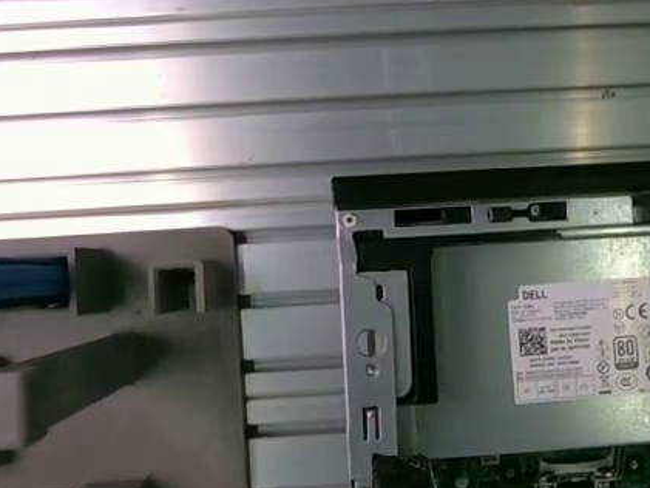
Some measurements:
How far back from the lens is the surface at (135, 311)? (Unit: m) Round it. Answer: 0.38 metres
How far back from the lens is the surface at (341, 453)? (Unit: m) Round it. Answer: 0.37 metres
How far back from the lens is the surface at (494, 118)? (Unit: m) Round it. Answer: 0.37 metres
How far back from the lens is the surface at (465, 380)? (Unit: m) Round it. Answer: 0.21 metres
How far back from the lens is the surface at (201, 368)? (Unit: m) Round it. Answer: 0.37 metres
